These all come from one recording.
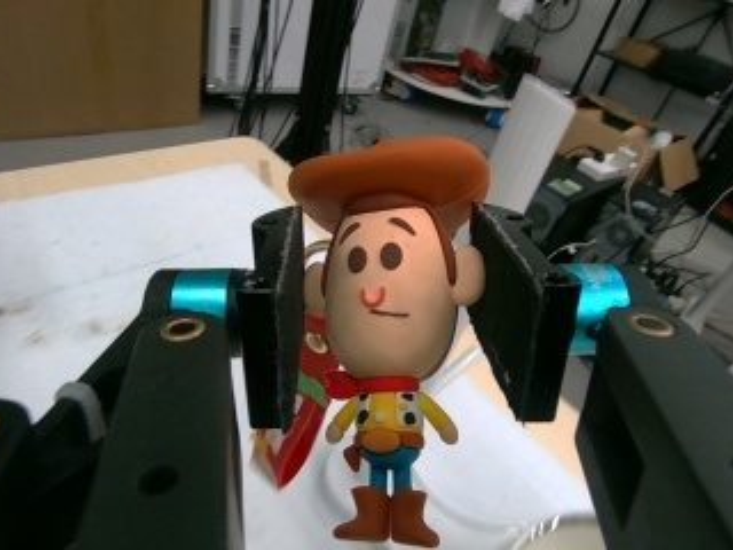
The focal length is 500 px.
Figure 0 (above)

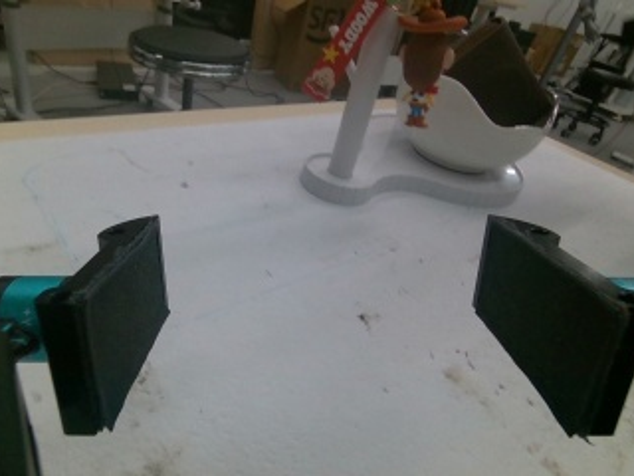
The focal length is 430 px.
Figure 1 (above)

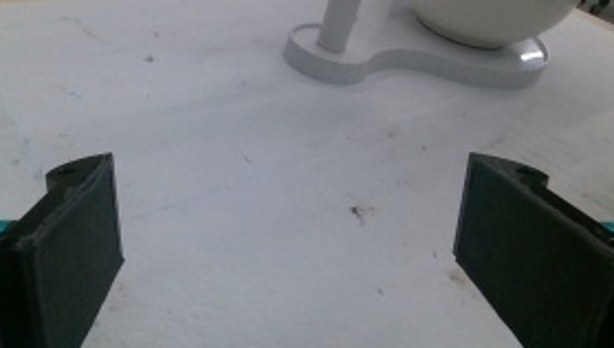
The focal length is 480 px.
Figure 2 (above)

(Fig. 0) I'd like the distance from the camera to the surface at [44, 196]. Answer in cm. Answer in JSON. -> {"estimate_cm": 48}
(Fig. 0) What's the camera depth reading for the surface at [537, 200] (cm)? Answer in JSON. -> {"estimate_cm": 148}
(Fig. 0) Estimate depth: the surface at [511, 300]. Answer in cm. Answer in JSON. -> {"estimate_cm": 9}
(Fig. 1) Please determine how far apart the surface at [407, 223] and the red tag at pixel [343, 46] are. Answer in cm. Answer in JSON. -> {"estimate_cm": 13}
